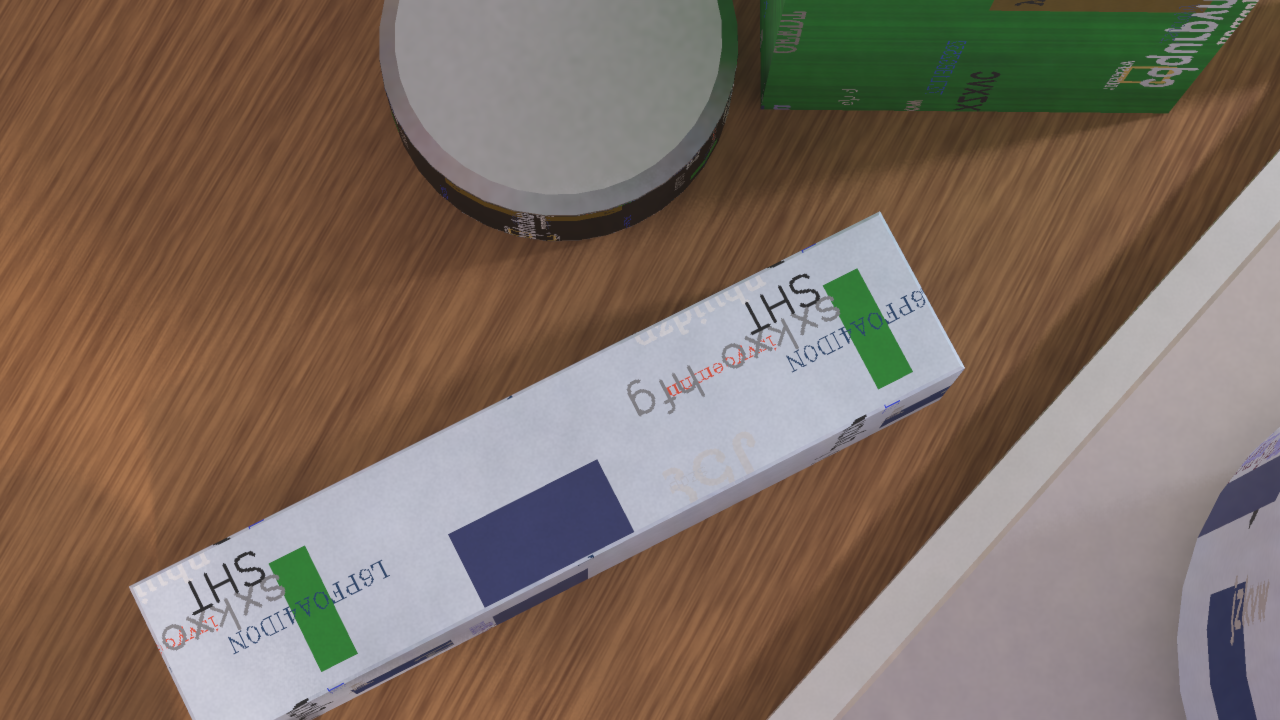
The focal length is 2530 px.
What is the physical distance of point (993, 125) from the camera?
2.065ft

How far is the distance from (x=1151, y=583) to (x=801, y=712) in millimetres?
290

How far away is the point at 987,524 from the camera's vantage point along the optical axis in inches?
23.41

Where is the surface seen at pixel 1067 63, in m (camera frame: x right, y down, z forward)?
(0.099, -0.069, 0.589)

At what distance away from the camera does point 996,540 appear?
312 millimetres

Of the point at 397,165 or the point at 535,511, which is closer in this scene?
the point at 535,511

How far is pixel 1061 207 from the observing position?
62.6cm

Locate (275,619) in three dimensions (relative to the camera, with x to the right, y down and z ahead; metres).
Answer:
(-0.080, 0.057, 0.559)

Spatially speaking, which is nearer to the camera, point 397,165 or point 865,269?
point 865,269

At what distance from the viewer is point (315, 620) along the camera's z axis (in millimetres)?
560

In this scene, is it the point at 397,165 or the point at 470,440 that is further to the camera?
the point at 397,165

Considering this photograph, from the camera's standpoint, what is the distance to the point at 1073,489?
304mm

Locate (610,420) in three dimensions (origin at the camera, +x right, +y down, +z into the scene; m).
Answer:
(-0.007, 0.014, 0.569)

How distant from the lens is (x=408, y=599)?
561 millimetres

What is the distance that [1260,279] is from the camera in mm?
309

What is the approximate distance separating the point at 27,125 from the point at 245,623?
0.15 m

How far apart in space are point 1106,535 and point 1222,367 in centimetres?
2.5

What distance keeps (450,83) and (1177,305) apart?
181mm

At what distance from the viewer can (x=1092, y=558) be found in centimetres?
30.2

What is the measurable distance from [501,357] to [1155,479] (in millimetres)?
327

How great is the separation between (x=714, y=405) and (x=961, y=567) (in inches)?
2.90
